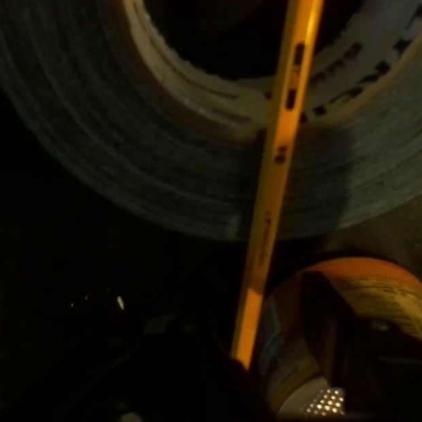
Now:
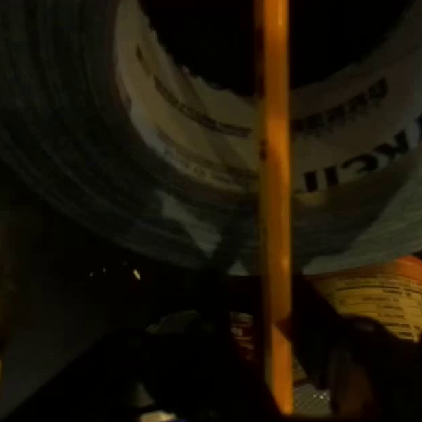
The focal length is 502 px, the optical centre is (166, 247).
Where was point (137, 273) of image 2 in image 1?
[120, 302]
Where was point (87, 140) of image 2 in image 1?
[87, 63]
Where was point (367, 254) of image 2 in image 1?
[361, 204]
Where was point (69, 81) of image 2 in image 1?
out of view
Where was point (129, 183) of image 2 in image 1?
[125, 117]
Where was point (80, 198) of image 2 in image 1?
[75, 137]
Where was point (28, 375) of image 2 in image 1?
out of view
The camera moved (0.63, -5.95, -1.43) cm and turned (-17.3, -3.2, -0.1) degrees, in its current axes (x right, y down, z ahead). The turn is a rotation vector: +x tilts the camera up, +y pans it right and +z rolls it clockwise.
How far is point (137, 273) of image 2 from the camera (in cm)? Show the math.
Match in image 1: (120, 302)
Lens distortion: small
Without the rotation = (120, 302) rotated by (17.3, 3.2, 0.1) degrees = (148, 149)
Parallax in y = 149 - 273 = -124 px
Pixels from centre = 149 - 247 = -98 px
Depth = (focal length * move down - pixels from centre * move ahead) / parallax = (502 * (-5.95) - (-98) * (-1.43)) / (-124) = (-2986.9 - 140.14) / (-124) = -3127.04 / (-124) = 25.2 cm
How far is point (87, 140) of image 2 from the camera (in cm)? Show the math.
Match in image 1: (87, 63)
Lens distortion: small
Without the rotation = (87, 63) rotated by (17.3, 3.2, 0.1) degrees = (105, -135)
Parallax in y = -135 - 140 = -275 px
Pixels from centre = -135 - 247 = -382 px
Depth = (focal length * move down - pixels from centre * move ahead) / parallax = (502 * (-5.95) - (-382) * (-1.43)) / (-275) = (-2986.9 - 546.26) / (-275) = -3533.16 / (-275) = 12.8 cm
